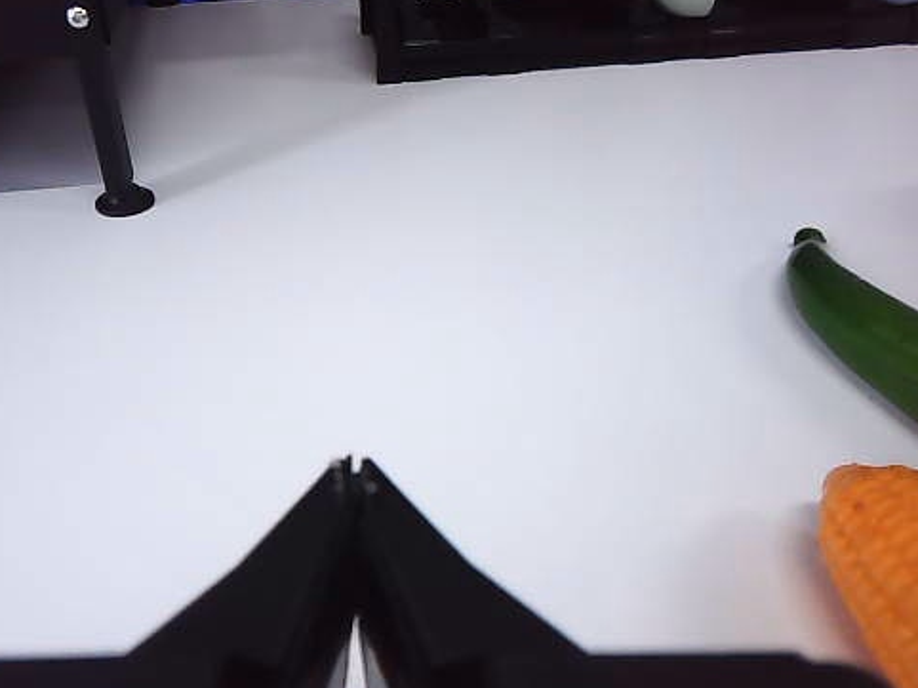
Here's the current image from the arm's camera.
Holding the gripper still, which way must the orange ribbed corn be shifted, left or right as the camera sees it, to end up at the gripper?
left
Would the orange ribbed corn get closer to the centre if the camera's view shifted left?
no
Relative to the gripper in the camera image, which side does the green cucumber occupy, right or left?
right
If fog creeps into the image from the bottom edge, which of the green cucumber or the orange ribbed corn is swallowed first?
the orange ribbed corn
